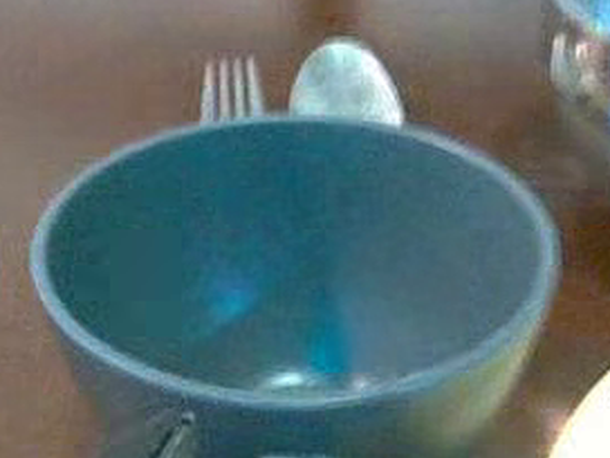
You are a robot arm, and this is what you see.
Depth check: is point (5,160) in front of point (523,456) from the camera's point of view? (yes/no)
no

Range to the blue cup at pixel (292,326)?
239 mm

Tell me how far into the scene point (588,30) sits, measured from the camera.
268 mm

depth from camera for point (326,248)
239 mm

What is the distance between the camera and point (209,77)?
412 mm

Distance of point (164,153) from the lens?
225 mm

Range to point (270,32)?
456 mm

